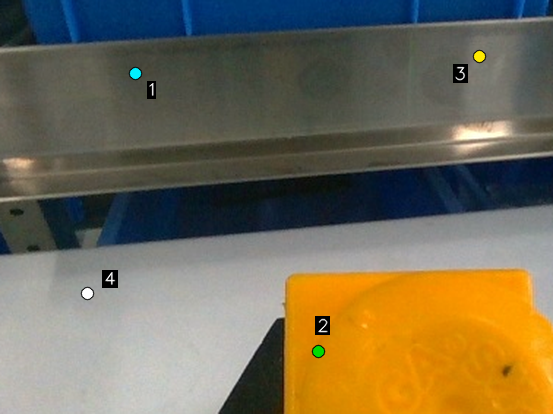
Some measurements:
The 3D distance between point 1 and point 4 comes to 0.18 m.
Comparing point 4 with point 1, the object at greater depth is point 4.
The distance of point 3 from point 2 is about 0.33 m.
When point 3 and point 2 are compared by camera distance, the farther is point 3.
